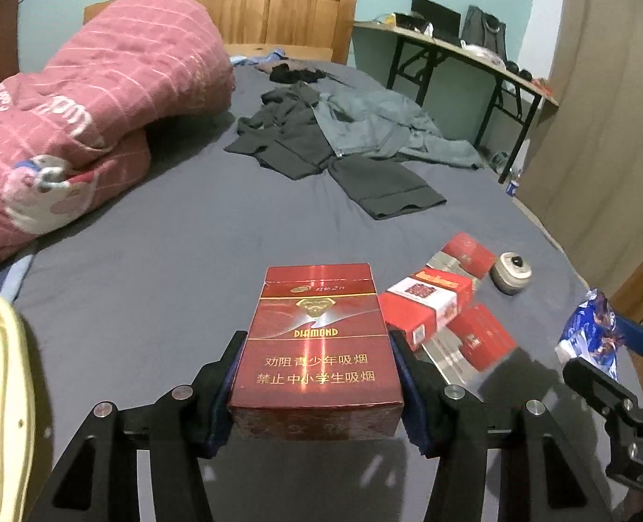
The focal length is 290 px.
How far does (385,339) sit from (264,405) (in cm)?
4.9

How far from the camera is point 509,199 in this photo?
46.7 cm

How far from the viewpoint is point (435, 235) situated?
339 mm

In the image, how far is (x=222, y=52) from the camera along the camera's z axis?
37.7cm

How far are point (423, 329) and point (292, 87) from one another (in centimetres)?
55.7

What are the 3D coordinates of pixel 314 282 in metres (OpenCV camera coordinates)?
(-0.003, 0.011, 0.141)

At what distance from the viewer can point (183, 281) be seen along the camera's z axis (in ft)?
0.830

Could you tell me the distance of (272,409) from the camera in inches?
3.11

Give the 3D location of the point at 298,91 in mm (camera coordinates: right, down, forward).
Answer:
(-46, -346, 515)

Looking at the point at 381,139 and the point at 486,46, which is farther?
the point at 486,46

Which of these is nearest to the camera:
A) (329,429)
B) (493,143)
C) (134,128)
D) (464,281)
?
(329,429)

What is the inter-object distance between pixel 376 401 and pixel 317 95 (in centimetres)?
56.1

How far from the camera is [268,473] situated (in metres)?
0.152

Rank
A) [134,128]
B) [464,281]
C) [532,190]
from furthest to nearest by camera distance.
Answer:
[532,190]
[134,128]
[464,281]

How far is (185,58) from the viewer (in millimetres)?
300

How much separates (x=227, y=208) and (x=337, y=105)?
0.968ft

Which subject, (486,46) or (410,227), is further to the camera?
(486,46)

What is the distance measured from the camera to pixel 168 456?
49 mm

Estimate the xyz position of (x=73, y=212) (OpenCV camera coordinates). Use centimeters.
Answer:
(-31.0, -6.1, 25.9)

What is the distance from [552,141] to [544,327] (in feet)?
5.403

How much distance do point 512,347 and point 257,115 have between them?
571 millimetres

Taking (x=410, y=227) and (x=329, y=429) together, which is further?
(x=410, y=227)

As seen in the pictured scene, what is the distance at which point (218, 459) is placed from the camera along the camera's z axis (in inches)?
6.04
